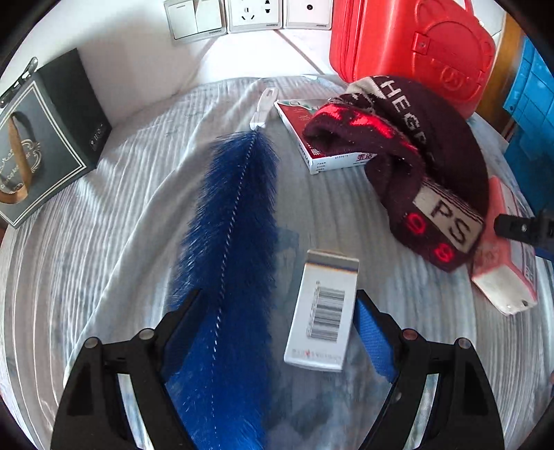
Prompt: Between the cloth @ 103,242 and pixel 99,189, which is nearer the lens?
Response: cloth @ 103,242

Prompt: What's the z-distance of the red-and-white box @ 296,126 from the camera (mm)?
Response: 180

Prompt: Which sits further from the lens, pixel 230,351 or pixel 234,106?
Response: pixel 234,106

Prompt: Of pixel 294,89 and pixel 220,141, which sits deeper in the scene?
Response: pixel 294,89

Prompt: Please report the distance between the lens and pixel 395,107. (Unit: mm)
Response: 144

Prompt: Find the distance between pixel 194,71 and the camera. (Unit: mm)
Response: 237

